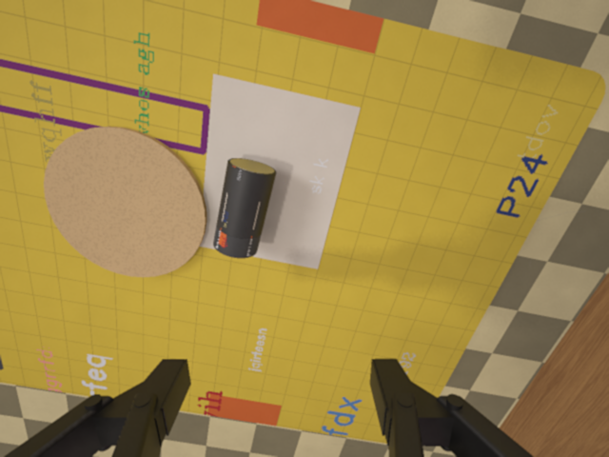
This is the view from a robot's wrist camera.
<question>So which is further, point (398, 247) or the battery at (243, 207)?
A) the battery at (243, 207) B) point (398, 247)</question>
<answer>B</answer>
<question>What distance separates the coaster at (125, 201) from the camera?
A) 7.2 inches B) 1.2 inches C) 2.2 inches D) 4.0 inches</question>
<answer>A</answer>
<question>Farther one, point (312, 372) or point (506, 240)?
A) point (312, 372) B) point (506, 240)</question>
<answer>A</answer>
<question>how far away is point (186, 164) from the camera in this shot
A) 7.0 inches B) 11.6 inches</question>
<answer>A</answer>
